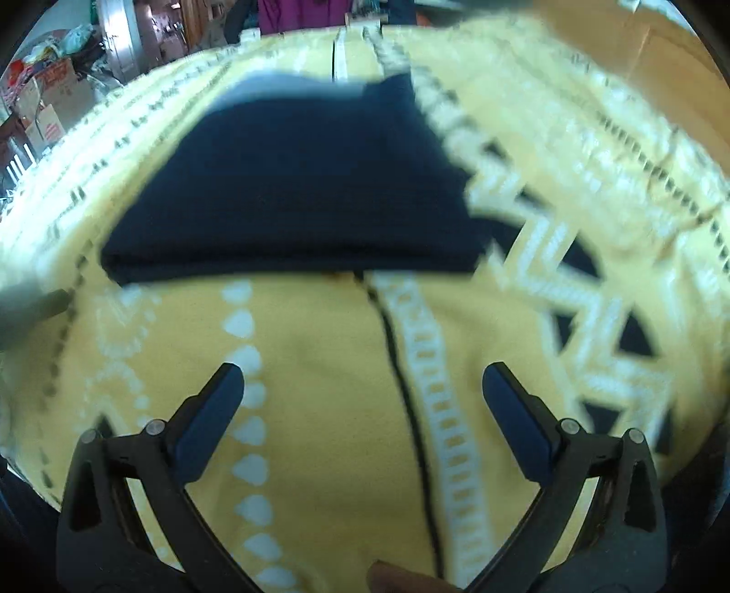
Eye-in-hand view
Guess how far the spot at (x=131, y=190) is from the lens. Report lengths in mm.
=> 207
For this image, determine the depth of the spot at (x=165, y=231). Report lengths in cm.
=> 14.1
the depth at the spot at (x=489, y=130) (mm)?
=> 250
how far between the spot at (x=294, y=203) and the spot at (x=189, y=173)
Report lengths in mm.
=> 98
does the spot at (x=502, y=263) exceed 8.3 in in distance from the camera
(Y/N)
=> N
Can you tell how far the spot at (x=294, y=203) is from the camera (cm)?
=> 14.9
